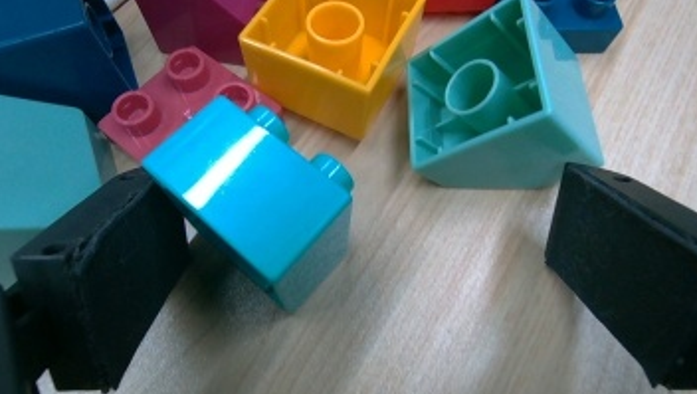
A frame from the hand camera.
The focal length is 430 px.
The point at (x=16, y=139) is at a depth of 81 mm.
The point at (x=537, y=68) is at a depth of 85 mm.
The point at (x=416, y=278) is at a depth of 96 mm.
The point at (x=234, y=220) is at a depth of 67 mm.
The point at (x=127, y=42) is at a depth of 121 mm.
